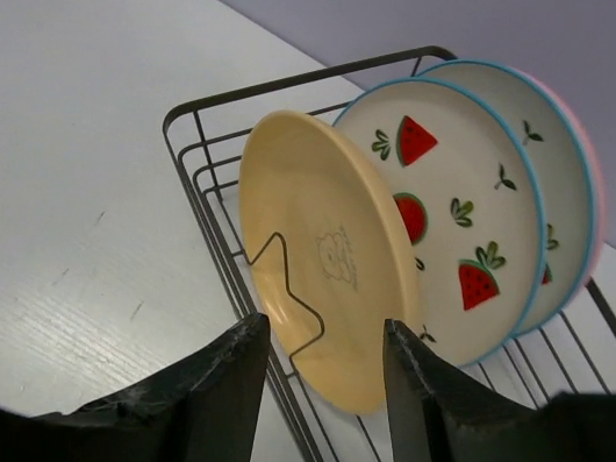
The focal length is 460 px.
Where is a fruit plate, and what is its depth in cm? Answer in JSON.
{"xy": [456, 170], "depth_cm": 29.0}
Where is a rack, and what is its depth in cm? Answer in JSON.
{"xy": [345, 449], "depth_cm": 37.3}
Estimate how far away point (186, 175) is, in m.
0.322
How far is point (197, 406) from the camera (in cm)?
8.0
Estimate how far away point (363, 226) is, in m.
0.246
